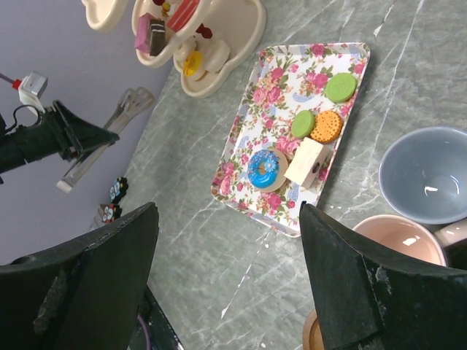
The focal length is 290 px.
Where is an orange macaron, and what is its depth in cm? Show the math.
Pixel: (328, 125)
Opposite edges: (321, 143), (333, 111)
Size in pixels = √((333 - 321)² + (143 - 111)²) = 34 px
Physical size ≈ 5.0 cm
Distance from the camera = focal length × physical size / size in pixels = 290 × 5.0 / 34 = 42.6 cm
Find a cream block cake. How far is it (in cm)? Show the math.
Pixel: (305, 162)
Opposite edges: (296, 182), (318, 142)
Size in pixels = √((318 - 296)² + (182 - 142)²) = 46 px
Physical size ≈ 6.4 cm
Distance from the camera = focal length × physical size / size in pixels = 290 × 6.4 / 46 = 40.3 cm
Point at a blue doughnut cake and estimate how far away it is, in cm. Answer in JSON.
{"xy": [262, 168], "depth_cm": 44.9}
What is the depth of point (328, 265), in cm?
10.0
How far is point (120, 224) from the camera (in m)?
0.109
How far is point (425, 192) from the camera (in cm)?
30.5
